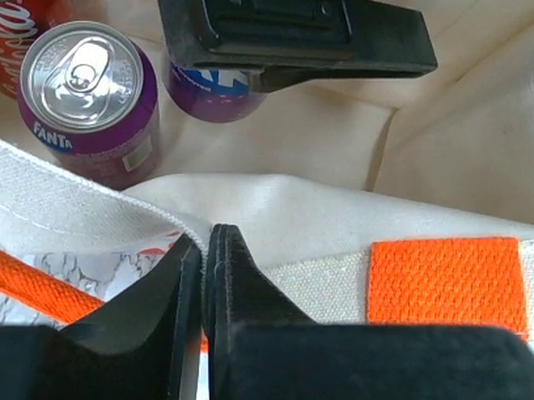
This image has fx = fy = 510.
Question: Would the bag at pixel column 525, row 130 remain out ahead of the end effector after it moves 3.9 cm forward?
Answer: yes

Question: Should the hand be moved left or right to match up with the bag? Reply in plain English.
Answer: Easy: right.

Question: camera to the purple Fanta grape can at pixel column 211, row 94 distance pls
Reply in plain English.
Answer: The purple Fanta grape can at pixel column 211, row 94 sits about 26.3 cm away.

